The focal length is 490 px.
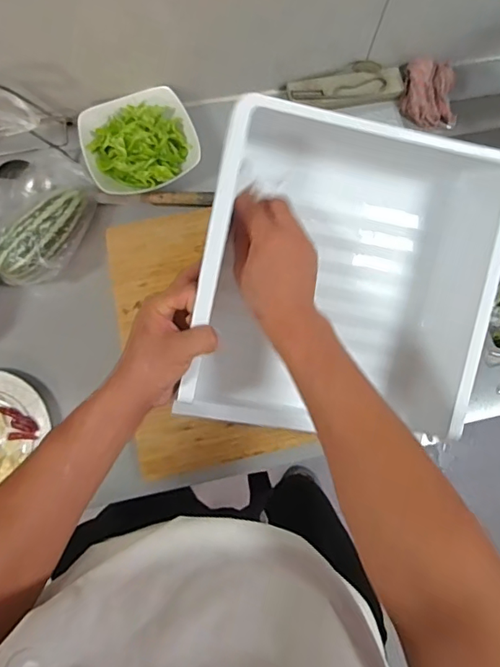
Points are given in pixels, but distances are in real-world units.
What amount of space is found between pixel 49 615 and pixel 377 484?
0.819ft

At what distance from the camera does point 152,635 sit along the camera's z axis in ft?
1.258

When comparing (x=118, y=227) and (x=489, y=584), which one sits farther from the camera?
(x=118, y=227)

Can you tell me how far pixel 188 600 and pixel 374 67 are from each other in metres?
0.777

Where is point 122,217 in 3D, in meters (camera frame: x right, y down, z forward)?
(-0.204, -0.195, 0.753)

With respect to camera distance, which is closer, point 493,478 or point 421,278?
point 421,278

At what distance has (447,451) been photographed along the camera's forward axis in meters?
1.546

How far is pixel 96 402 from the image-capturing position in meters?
0.450

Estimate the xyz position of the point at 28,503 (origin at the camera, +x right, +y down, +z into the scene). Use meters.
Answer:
(-0.180, 0.128, 0.430)

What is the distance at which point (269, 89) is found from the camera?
774 millimetres

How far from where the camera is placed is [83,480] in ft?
1.483

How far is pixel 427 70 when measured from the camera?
0.751m

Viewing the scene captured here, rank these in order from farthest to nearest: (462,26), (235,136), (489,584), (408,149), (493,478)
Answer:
(493,478) > (462,26) > (408,149) > (235,136) > (489,584)

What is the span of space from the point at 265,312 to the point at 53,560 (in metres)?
0.268

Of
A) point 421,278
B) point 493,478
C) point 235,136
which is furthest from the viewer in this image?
point 493,478

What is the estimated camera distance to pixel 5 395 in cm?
71.8

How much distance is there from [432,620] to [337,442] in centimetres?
12.8

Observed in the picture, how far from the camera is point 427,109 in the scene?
76.6 cm

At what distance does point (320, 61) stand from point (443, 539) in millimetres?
698

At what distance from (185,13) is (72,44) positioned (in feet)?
0.574

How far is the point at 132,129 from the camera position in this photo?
69.6 cm

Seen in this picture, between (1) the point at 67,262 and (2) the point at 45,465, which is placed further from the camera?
(1) the point at 67,262

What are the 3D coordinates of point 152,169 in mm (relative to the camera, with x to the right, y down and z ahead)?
(-150, -256, 702)
